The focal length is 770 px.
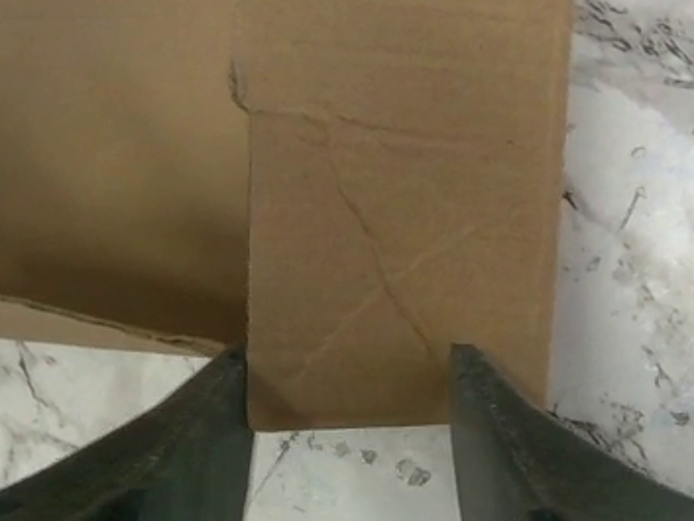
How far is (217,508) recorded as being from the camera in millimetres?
116

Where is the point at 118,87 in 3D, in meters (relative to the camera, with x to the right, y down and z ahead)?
(-0.067, -0.051, 0.231)

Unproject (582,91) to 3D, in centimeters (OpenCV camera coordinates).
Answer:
(6.2, -4.4, 19.9)

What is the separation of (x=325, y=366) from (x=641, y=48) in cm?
12.1

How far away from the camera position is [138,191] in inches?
9.08

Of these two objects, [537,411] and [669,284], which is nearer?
[537,411]

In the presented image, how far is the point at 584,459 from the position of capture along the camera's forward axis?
0.087 m

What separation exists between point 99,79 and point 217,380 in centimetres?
14.2

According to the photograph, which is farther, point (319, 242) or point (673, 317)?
point (673, 317)

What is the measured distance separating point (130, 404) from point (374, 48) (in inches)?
5.78

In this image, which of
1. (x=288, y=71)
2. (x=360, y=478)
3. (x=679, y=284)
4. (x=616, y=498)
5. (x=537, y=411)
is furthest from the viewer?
(x=360, y=478)

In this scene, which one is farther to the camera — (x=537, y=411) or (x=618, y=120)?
(x=618, y=120)

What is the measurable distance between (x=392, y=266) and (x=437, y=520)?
0.103 metres

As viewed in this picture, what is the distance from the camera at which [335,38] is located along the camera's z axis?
13.9 centimetres

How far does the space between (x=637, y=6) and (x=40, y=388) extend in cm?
20.8

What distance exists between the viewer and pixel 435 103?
0.141 metres

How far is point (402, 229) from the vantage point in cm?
14.1

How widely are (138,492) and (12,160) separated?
18.6cm

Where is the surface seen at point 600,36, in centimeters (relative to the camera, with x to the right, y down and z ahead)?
(6.6, -5.8, 19.7)

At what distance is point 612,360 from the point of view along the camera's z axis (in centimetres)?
20.0

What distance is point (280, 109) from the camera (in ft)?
0.458

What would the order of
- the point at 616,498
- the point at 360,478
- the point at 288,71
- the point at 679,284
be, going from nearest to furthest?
the point at 616,498
the point at 288,71
the point at 679,284
the point at 360,478

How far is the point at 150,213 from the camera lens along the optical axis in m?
0.230
